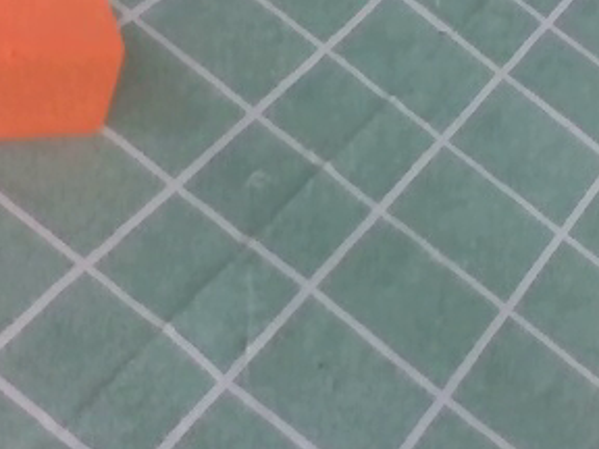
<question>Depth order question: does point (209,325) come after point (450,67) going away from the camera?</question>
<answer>no</answer>
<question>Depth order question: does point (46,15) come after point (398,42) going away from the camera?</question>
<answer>no</answer>
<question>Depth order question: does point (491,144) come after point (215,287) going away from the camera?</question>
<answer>yes</answer>
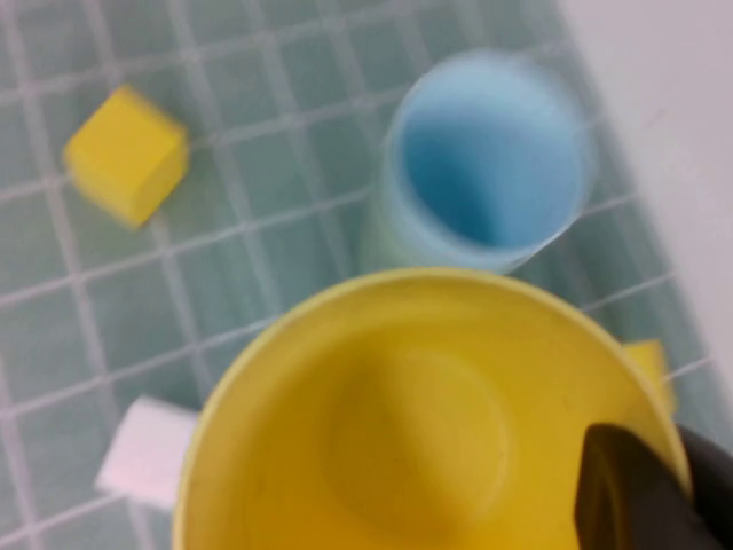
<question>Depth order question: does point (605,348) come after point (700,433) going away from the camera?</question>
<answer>no</answer>
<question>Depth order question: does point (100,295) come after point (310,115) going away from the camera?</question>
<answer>no</answer>
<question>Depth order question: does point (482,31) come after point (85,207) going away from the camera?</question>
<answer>yes</answer>
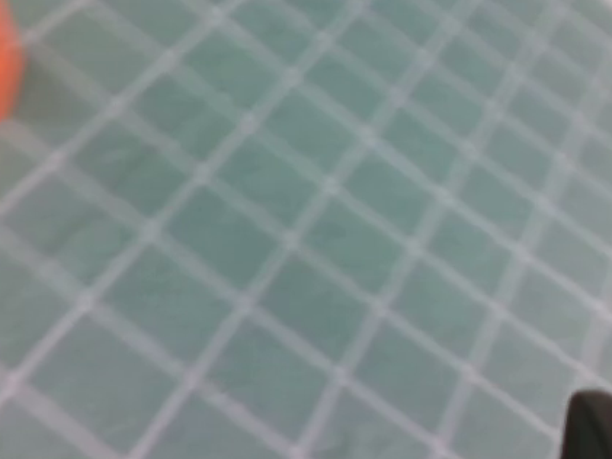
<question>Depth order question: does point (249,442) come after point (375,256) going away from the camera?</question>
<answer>no</answer>
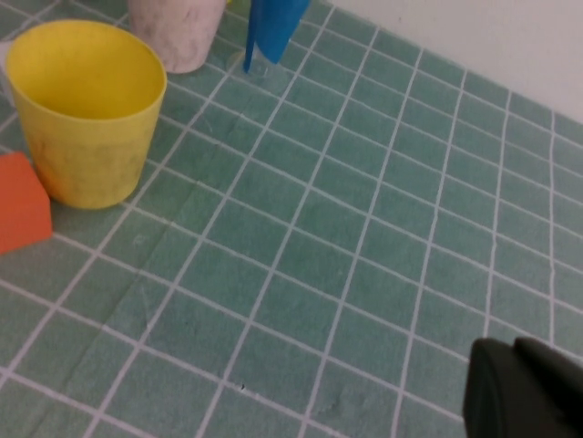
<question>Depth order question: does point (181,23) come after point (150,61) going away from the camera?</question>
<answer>yes</answer>
